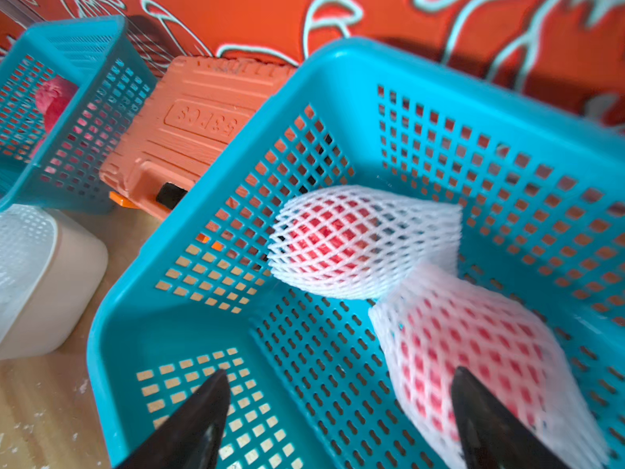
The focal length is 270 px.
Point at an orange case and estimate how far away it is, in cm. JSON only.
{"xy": [211, 93], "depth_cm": 31.3}
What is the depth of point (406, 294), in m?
0.161
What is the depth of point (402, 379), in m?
0.143
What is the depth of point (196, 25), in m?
0.317
